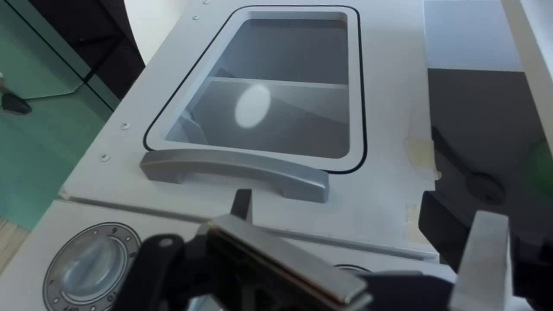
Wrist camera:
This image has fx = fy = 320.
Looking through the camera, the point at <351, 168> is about 8.3 inches away.
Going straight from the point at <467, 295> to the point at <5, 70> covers 68.6 inches.
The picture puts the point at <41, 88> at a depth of 53.5 inches.
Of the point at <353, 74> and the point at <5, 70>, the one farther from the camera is the point at <5, 70>.
